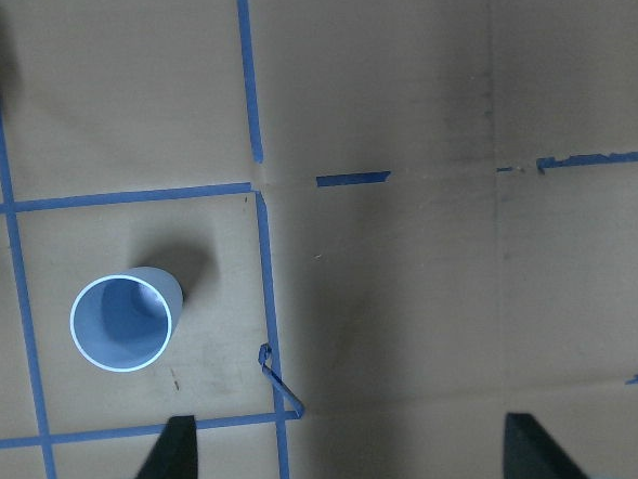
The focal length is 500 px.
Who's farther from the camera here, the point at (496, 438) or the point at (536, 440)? the point at (496, 438)
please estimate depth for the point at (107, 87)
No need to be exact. approx. 47 cm
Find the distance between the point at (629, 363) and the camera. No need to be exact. approx. 54 cm
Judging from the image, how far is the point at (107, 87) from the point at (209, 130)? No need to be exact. approx. 10 cm
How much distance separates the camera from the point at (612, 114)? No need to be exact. approx. 50 cm
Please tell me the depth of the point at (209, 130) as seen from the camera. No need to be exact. approx. 48 cm
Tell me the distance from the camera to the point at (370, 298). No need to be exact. approx. 51 cm
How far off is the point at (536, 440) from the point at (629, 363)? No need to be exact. approx. 51 cm
